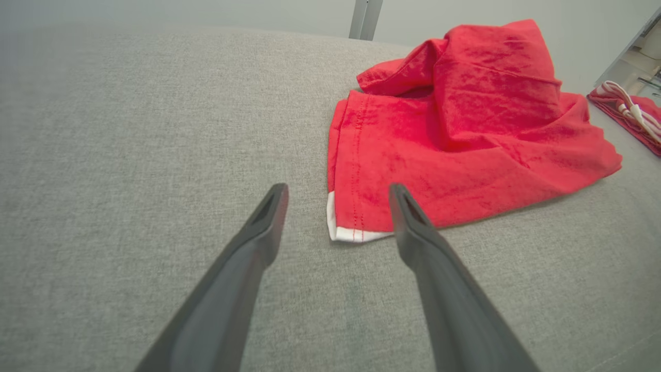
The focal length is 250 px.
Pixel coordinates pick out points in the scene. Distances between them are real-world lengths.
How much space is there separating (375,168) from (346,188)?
3.3cm

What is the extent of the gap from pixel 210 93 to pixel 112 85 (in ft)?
0.273

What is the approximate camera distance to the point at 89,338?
0.106m

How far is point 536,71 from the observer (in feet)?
0.669

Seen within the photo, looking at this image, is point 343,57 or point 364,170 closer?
point 364,170

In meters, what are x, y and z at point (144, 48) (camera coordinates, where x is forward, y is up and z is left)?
(0.265, 0.140, 0.201)

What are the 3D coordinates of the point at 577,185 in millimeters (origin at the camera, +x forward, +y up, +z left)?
(200, -7, -205)

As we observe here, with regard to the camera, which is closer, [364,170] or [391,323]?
[391,323]

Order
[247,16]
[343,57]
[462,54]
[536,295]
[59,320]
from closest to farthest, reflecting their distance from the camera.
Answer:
[59,320] < [536,295] < [462,54] < [343,57] < [247,16]

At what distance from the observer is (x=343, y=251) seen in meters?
0.152

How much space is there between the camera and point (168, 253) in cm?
13.3

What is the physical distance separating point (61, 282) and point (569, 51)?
132.2 cm

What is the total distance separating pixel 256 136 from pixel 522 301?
0.714ft

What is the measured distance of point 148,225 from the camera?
140mm

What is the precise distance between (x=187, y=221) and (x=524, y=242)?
9.07 inches

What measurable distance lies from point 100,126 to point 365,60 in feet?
0.943

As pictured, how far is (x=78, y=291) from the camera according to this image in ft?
0.377

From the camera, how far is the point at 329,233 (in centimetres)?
15.7

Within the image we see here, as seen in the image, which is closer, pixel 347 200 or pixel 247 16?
pixel 347 200

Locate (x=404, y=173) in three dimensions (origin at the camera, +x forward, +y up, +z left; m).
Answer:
(0.175, 0.003, -0.052)

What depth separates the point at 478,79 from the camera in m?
0.204

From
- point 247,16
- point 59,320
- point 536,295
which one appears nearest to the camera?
point 59,320

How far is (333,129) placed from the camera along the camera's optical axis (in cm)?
20.9
